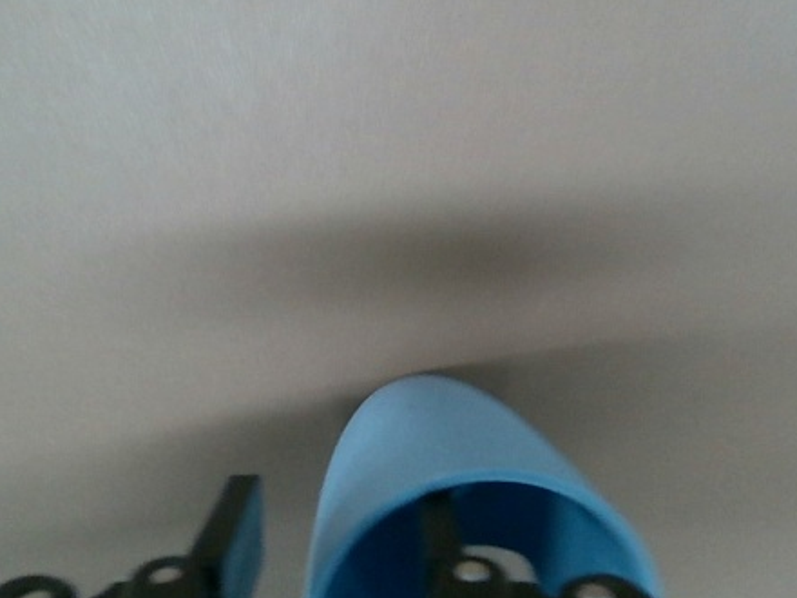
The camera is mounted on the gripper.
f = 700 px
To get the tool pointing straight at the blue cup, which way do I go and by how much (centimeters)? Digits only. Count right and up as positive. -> +2.2, +1.8
